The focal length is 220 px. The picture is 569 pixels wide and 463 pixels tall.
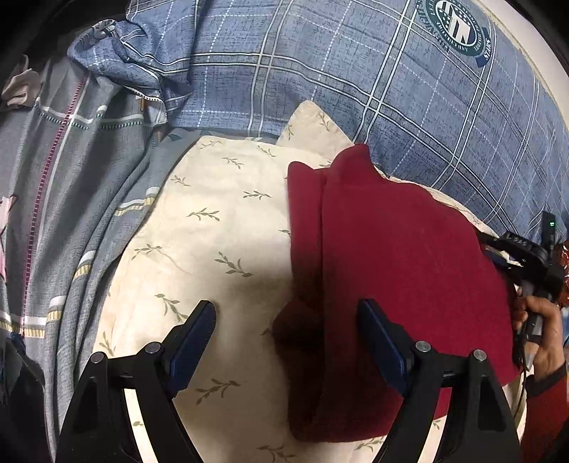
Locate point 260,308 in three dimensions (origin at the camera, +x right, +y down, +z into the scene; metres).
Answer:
(-0.016, 0.040, 0.129)

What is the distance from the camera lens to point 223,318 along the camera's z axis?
12.0 cm

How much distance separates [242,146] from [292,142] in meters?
0.06

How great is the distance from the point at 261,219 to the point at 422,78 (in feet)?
0.93

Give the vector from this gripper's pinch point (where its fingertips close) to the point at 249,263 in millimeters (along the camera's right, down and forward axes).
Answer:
(-25, -21, 14)

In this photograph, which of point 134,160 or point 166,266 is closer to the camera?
point 166,266

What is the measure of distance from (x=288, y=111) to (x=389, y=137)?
0.441 ft

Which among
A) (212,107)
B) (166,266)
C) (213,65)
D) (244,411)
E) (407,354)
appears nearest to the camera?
(407,354)

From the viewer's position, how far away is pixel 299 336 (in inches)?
4.71

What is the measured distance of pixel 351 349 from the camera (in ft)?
0.33

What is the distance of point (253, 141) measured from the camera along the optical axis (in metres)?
0.23

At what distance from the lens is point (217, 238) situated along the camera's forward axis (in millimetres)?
150

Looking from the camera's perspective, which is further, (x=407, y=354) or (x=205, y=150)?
(x=205, y=150)

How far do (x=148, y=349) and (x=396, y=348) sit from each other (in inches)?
3.85

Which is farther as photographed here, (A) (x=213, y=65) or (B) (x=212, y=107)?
(B) (x=212, y=107)

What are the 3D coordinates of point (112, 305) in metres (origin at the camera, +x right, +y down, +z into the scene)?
(-0.114, 0.041, 0.105)

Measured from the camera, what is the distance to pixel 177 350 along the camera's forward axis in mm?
70

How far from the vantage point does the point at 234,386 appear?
9.8cm

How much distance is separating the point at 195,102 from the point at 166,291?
255mm

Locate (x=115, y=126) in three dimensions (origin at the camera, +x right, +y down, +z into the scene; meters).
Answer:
(-0.184, -0.125, 0.156)

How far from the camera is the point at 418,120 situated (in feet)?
0.72

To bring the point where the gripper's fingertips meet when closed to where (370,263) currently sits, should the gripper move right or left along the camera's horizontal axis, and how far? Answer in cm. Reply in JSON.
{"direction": "right", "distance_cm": 5.4}

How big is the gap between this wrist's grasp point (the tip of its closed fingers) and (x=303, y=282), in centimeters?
1.9

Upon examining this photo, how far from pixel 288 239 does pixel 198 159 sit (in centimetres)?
12.7

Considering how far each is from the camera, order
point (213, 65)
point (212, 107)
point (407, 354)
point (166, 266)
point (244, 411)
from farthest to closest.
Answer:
1. point (212, 107)
2. point (213, 65)
3. point (166, 266)
4. point (244, 411)
5. point (407, 354)

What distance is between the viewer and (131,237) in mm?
135

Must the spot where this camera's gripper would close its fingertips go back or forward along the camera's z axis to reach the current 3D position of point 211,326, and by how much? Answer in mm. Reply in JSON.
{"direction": "back", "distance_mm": 24}
